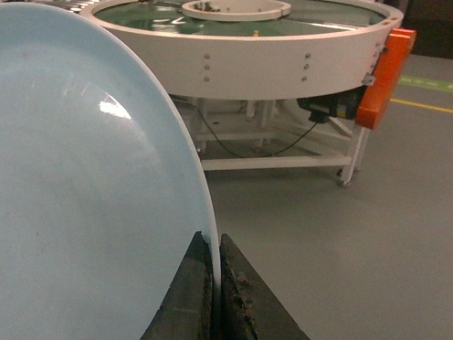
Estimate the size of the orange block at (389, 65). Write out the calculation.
Actual span ≈ 42.6 cm
Endpoints: (365, 126), (405, 29)
Span in the image = √((405 - 365)² + (126 - 29)²) = 105 px
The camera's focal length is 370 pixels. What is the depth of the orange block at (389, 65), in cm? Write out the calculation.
Depth = focal length × actual span / span in the image = 370 × 42.6 / 105 = 150.1 cm
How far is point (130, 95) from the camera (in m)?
0.121
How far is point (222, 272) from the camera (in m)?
0.081
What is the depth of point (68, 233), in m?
0.125
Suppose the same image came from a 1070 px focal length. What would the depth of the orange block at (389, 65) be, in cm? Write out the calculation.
Depth = focal length × actual span / span in the image = 1070 × 42.6 / 105 = 434.1 cm
